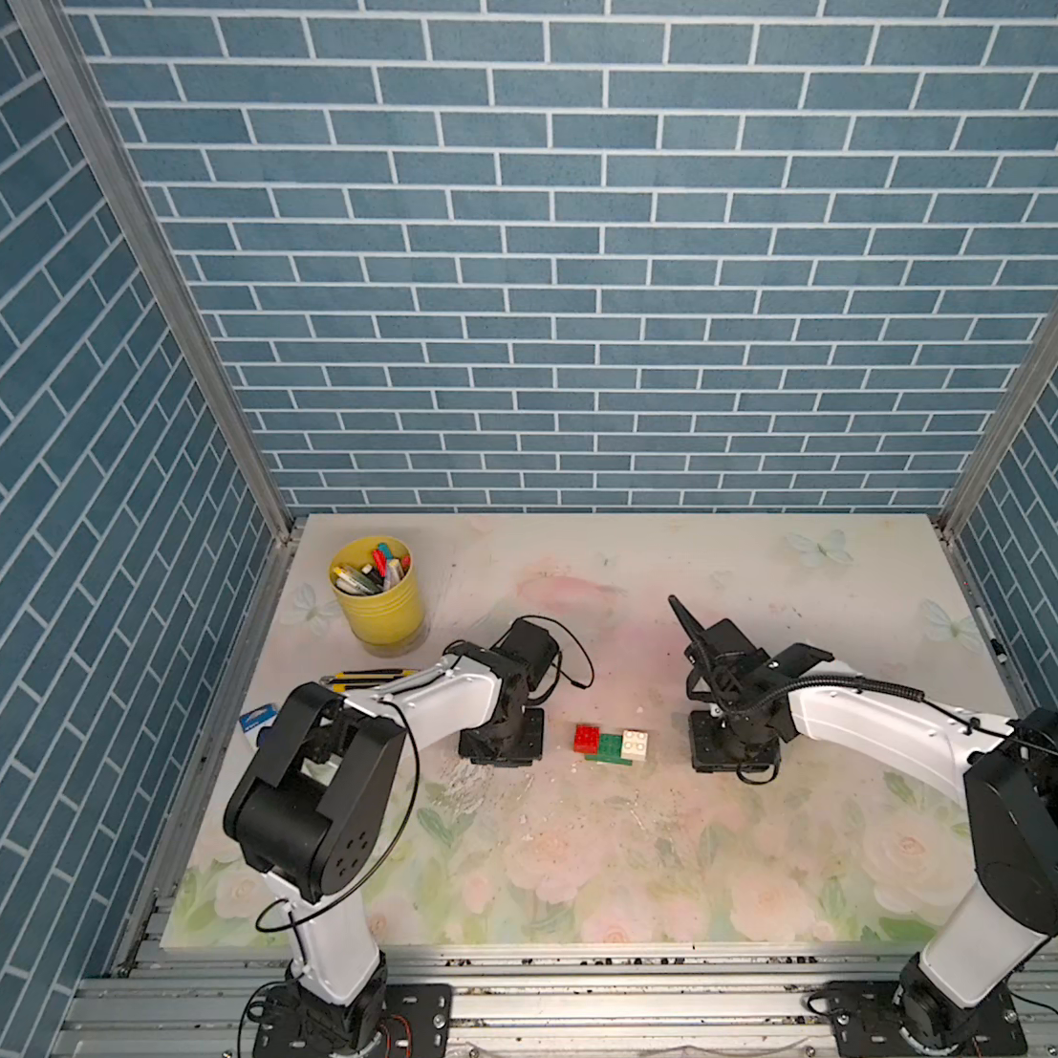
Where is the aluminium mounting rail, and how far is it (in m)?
(550, 1044), 0.745 m
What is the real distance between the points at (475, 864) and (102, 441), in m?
0.66
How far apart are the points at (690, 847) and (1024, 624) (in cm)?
63.9
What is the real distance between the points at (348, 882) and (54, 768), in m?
0.44
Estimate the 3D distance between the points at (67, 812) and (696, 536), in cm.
93.9
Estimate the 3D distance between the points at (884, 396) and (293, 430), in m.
0.93
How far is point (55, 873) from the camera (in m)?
0.74
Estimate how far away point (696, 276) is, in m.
0.93
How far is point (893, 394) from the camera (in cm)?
108.0
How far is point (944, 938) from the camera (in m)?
0.62
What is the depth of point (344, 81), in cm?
76.4
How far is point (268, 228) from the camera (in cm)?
88.5
